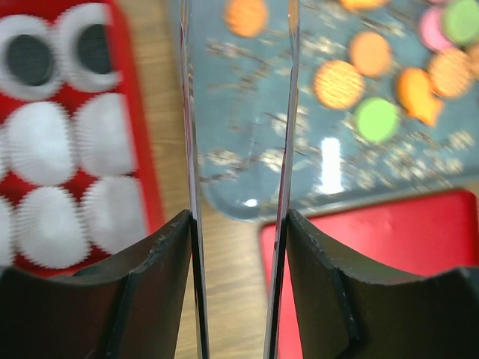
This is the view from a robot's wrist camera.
[request] To push the orange cookie located at (x=338, y=85) closer to the black cookie located at (x=31, y=61), which way in the camera image should the gripper shove it, right or left?
[reply] left
[request] Which way should the camera pan to push the orange cookie located at (x=338, y=85) out of the frame as quickly as possible: left or right?
[reply] left
